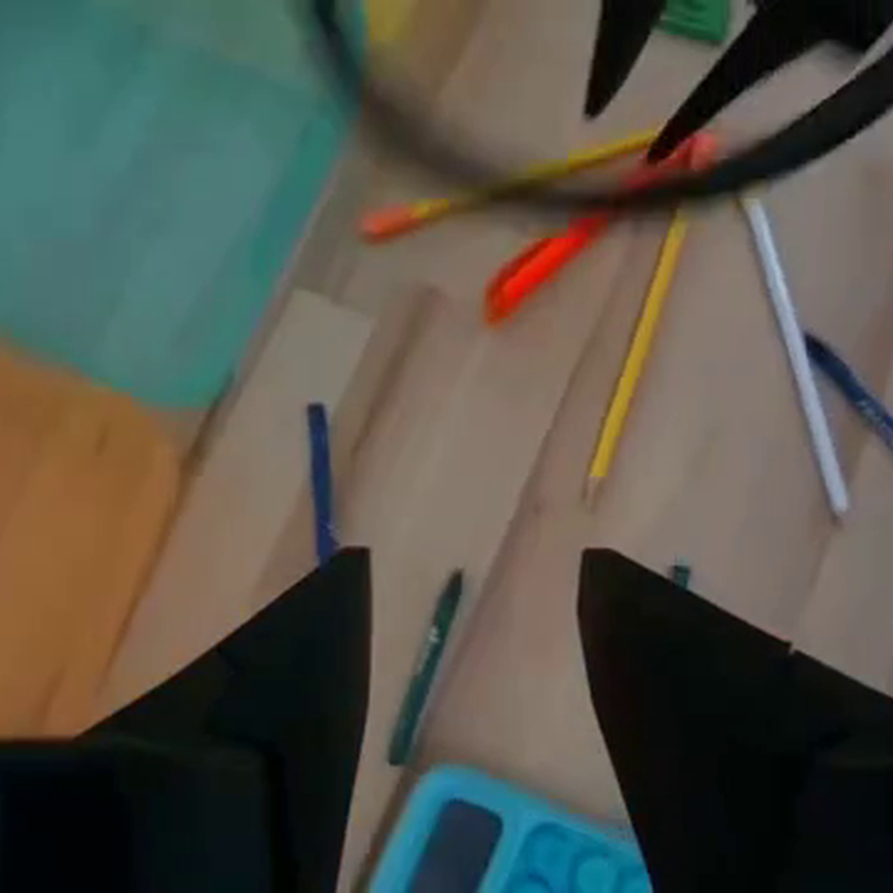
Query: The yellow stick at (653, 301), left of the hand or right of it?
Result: Right.
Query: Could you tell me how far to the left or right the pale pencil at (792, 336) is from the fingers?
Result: 16.7 centimeters right, more or less.
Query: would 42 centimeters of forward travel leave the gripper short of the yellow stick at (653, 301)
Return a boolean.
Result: false
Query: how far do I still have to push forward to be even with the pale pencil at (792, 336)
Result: About 27.7 centimeters.
